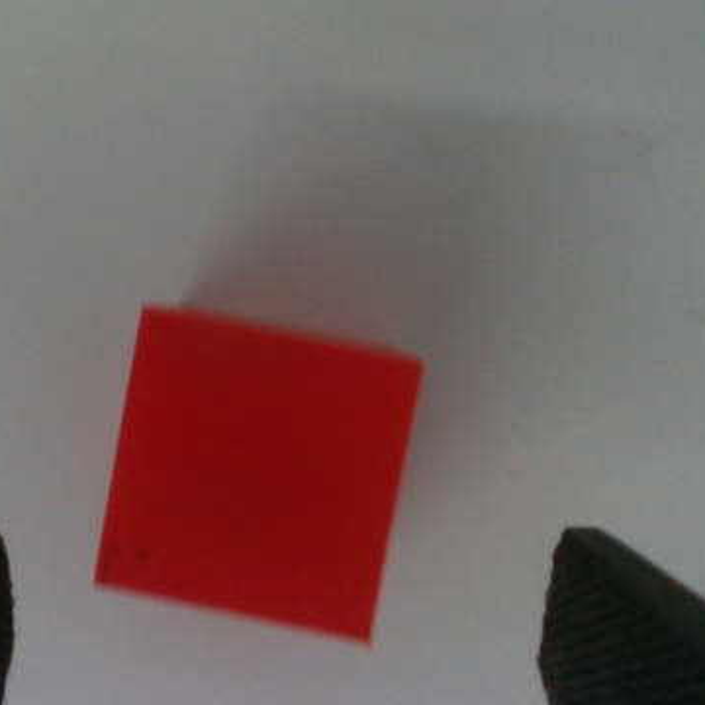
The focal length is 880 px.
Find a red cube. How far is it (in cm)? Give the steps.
Pixel: (265, 423)
Endpoints: (118, 445), (393, 498)
Span in the image = √((393 - 118)² + (498 - 445)²) = 280 px
Actual span ≈ 4.8 cm
Distance from the camera = focal length × actual span / span in the image = 880 × 4.8 / 280 = 15.1 cm
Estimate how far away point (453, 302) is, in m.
0.20
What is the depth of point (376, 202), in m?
0.20
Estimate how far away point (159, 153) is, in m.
0.19
